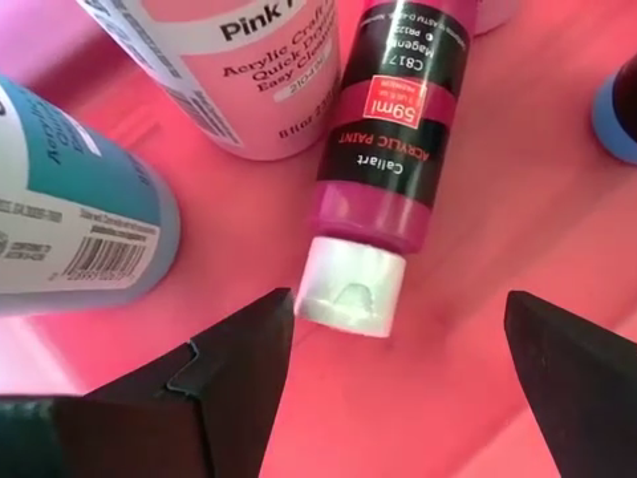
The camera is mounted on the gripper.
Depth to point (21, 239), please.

Around 8.3cm.

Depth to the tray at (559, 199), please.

Around 13.2cm.

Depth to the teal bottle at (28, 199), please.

Around 8.3cm.

